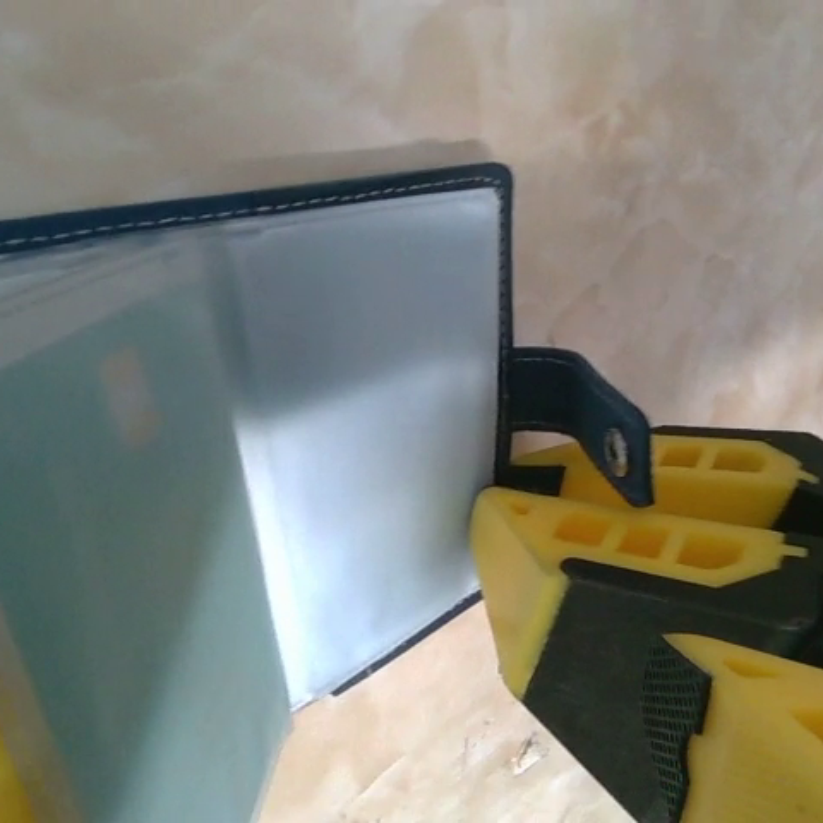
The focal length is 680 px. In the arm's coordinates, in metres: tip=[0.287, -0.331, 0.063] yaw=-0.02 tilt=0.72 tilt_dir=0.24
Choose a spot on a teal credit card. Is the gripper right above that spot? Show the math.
Teal credit card: pixel (162, 669)
Spot straight below the gripper: (273, 562)
Offset right in the picture ~ -0.029 m
Offset up in the picture ~ 0.006 m (as if seen from straight overhead; perspective puts the point's pixel below the landing spot)
Picture right, in the arm's axes = (cos(yaw), sin(yaw)) = (cos(-0.02), sin(-0.02)) = (1.000, -0.020)
Picture up, in the arm's axes = (-sin(yaw), cos(yaw)) = (0.020, 1.000)
Move = offset right * picture right + offset up * picture up = -0.029 * (1.000, -0.020) + 0.006 * (0.020, 1.000) = (-0.029, 0.007) m
Goal = tip + move = (0.287, -0.331) + (-0.029, 0.007) = (0.258, -0.324) m
Length of the move = sqrt((-0.029)**2 + 0.007**2) = 0.030 m
Lined up (within 0.02 m)? 0.030 >= 0.02, so no
